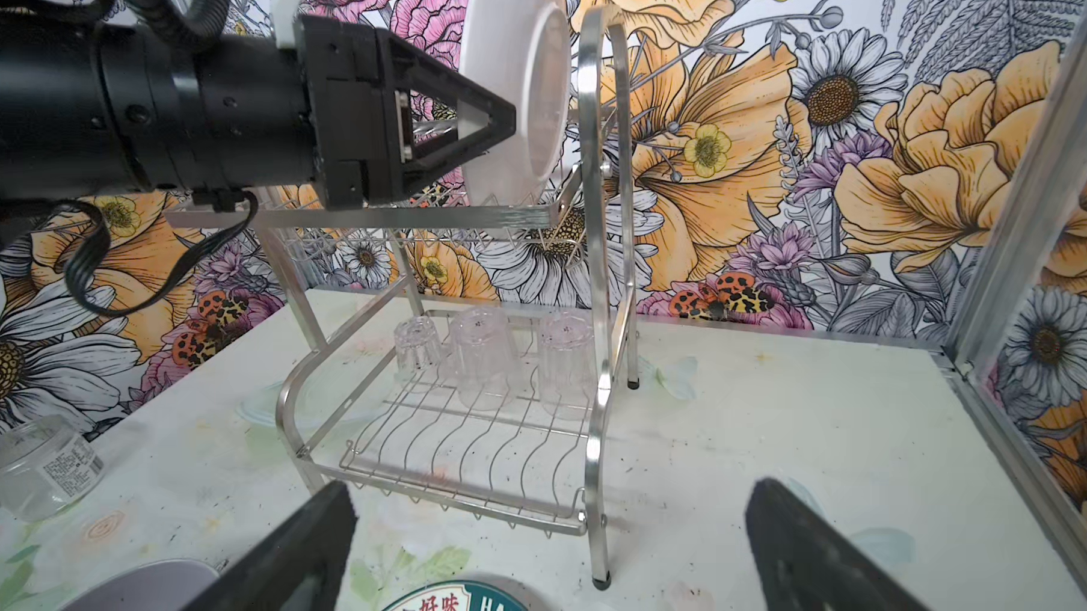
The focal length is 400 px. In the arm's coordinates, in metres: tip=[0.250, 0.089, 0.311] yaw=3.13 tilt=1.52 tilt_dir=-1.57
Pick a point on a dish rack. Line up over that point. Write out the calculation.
Dish rack: pixel (600, 265)
Spot straight below the gripper: below the image
Gap right in the image ≈ 0.032 m
Gap up in the image ≈ 0.190 m
Image right, in the arm's axes = (cos(yaw), sin(yaw)) = (cos(3.13), sin(3.13)) = (-1.000, 0.012)
Image up, in the arm's axes = (-sin(yaw), cos(yaw)) = (-0.012, -1.000)
Move = gap right × image right + gap up × image up = 0.032 × (-1.000, 0.012) + 0.190 × (-0.012, -1.000) = (-0.034, -0.190) m
Target = tip + move = (0.250, 0.089) + (-0.034, -0.190) = (0.216, -0.101) m
Length of the move = √((-0.034)² + (-0.190)²) = 0.193 m
Lined up before the move (within 0.02 m)? 0.193 ≥ 0.02, so no
